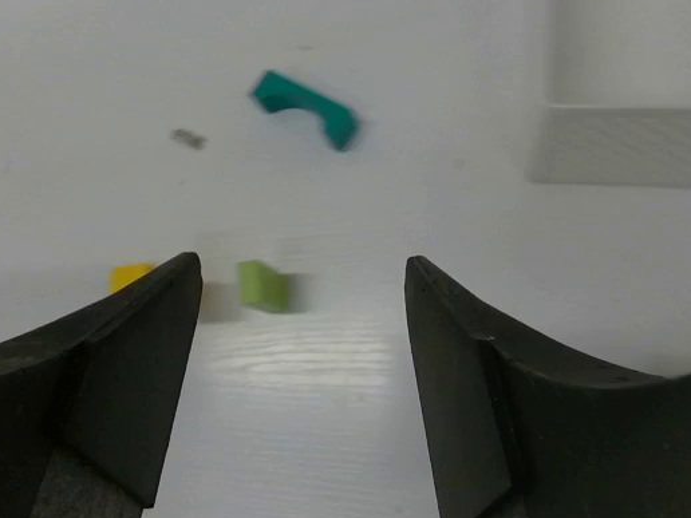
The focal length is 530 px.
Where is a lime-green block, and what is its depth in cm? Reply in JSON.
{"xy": [263, 284], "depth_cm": 32.0}
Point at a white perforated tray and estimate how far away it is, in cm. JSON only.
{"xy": [638, 110], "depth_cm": 23.1}
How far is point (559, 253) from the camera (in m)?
0.308
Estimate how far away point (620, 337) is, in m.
0.287
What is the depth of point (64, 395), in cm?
7.3
